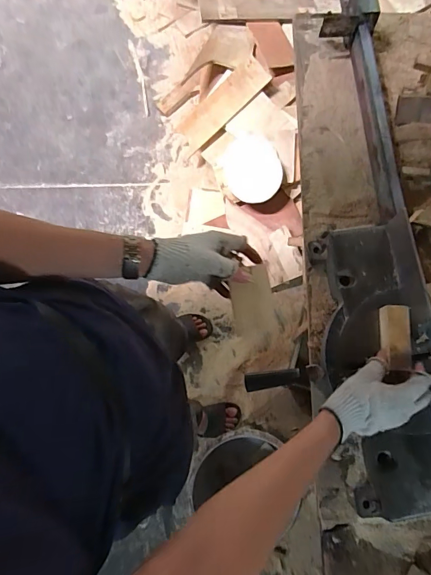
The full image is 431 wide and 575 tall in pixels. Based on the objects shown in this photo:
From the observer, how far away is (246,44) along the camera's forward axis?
4.900ft

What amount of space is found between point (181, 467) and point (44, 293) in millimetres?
279

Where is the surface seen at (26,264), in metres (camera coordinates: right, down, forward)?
(-0.202, -0.023, 0.450)

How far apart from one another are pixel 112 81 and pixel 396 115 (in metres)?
1.319

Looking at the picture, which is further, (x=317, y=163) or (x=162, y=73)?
(x=162, y=73)

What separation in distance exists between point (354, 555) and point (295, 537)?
2.340 feet

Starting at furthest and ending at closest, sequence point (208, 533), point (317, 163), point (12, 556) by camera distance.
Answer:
point (317, 163) → point (208, 533) → point (12, 556)

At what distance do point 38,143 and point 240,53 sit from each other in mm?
849

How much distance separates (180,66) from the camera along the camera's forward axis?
1.610m

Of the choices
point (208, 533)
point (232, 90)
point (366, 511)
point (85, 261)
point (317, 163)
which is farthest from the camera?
point (232, 90)

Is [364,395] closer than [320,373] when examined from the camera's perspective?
Yes

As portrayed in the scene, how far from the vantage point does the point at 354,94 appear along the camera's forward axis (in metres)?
0.725

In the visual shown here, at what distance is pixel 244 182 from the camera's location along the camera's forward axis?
138.5cm

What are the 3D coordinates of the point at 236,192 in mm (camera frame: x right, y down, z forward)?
(91, -337, 1397)

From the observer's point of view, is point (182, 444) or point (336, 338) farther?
point (336, 338)

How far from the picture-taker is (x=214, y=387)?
133.2 centimetres

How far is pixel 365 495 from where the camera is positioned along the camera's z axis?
1.797 feet

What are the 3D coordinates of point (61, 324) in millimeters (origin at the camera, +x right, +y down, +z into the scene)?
(-150, 38, 404)

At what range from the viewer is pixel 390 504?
518mm

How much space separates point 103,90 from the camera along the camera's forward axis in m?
1.616

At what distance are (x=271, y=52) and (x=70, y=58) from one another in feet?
2.718

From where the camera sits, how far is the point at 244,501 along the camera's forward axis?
398mm

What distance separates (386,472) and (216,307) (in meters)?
0.912
